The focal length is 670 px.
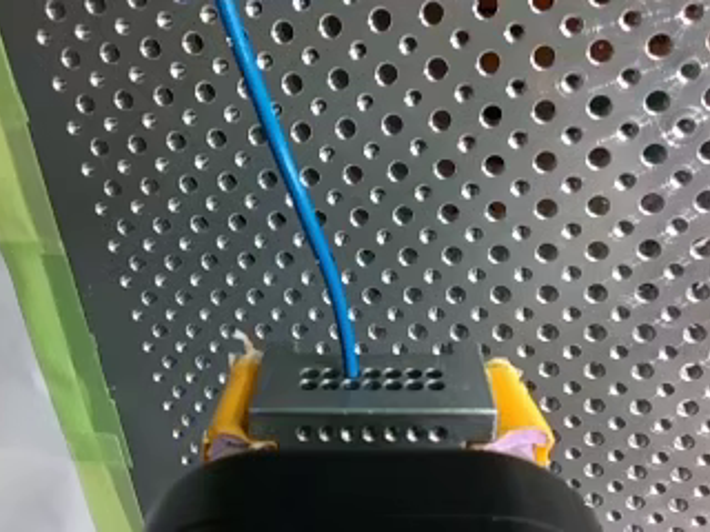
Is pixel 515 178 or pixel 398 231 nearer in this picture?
pixel 515 178

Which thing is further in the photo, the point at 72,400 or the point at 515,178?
the point at 72,400

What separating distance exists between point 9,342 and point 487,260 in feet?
0.935

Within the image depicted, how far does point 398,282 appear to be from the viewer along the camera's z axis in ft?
1.022

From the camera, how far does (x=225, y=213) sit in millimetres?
317

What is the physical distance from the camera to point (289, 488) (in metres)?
0.084

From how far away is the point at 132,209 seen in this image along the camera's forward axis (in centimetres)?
32.9

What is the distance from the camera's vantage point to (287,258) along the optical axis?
0.326 m

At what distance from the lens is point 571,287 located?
29.2cm

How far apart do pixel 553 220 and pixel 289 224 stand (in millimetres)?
118

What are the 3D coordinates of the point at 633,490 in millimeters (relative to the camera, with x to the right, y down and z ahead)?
(140, 113, 333)

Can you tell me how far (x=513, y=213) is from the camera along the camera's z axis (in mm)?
284

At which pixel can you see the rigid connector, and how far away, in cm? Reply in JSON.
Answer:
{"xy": [371, 389], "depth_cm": 12.6}

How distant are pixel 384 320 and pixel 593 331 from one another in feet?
0.316

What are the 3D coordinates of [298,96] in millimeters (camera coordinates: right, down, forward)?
(-24, -71, 283)

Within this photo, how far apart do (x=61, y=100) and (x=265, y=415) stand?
9.78 inches

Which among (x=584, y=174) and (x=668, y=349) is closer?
(x=584, y=174)

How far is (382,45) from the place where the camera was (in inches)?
10.44
